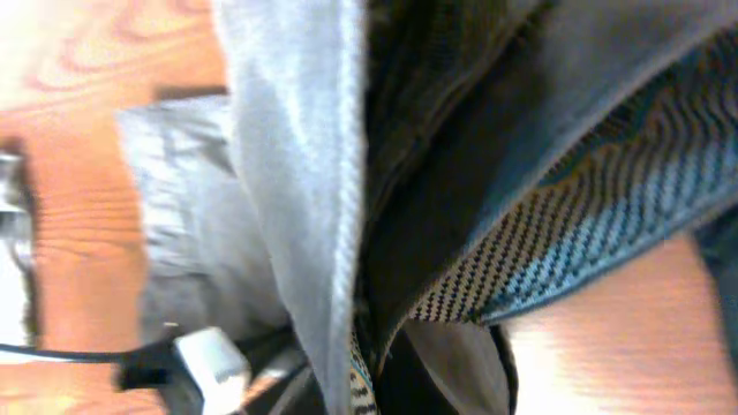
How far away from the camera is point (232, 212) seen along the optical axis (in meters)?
0.36

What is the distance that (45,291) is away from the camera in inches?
19.94

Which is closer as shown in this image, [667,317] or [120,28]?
[667,317]

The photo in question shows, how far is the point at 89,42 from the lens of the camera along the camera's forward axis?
1.442ft

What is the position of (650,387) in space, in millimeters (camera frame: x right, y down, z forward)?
(175, 112, 228)

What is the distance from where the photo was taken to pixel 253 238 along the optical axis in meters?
0.35

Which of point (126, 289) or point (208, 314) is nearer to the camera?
point (208, 314)

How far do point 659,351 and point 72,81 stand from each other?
2.090ft

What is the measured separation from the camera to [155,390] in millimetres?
224

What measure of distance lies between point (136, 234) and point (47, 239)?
0.18m

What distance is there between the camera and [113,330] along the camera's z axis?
0.45m

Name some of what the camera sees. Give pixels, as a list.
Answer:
- clothes [299, 173]

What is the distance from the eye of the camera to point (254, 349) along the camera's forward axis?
0.29 m

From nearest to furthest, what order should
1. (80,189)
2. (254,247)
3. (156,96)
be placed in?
(254,247)
(156,96)
(80,189)

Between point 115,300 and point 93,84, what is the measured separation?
0.847 feet

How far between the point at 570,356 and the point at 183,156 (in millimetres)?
382

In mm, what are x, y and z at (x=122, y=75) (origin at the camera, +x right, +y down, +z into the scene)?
(-274, -147, 418)

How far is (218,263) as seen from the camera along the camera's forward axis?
0.37 metres
